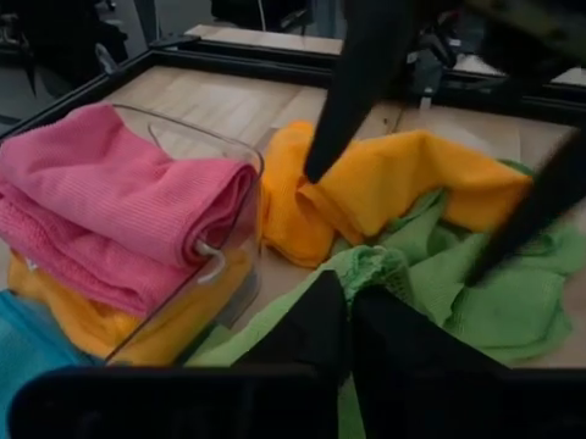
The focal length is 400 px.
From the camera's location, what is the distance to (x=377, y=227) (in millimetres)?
292

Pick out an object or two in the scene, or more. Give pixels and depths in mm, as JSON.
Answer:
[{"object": "folded pink towel", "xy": [119, 201], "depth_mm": 208}]

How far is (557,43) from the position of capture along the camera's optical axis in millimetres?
126

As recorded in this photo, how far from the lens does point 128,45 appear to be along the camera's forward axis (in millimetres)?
2642

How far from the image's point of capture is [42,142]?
0.781 feet

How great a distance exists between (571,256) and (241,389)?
0.330 meters

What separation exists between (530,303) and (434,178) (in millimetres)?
106

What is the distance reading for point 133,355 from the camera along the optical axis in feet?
0.680

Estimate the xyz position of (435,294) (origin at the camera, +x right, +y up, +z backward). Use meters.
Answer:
(0.090, -0.048, -0.246)

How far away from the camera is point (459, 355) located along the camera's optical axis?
2.37 inches

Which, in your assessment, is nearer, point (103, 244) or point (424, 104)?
point (103, 244)

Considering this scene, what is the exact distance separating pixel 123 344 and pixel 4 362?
6.7cm

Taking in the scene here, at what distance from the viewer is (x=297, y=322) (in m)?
0.073

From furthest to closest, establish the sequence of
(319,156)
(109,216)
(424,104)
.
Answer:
(424,104)
(109,216)
(319,156)

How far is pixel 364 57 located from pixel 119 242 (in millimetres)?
162

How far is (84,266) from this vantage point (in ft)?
0.730

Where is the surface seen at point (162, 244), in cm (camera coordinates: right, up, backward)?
(-6.3, -1.2, -19.6)

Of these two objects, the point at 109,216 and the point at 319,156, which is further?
the point at 109,216
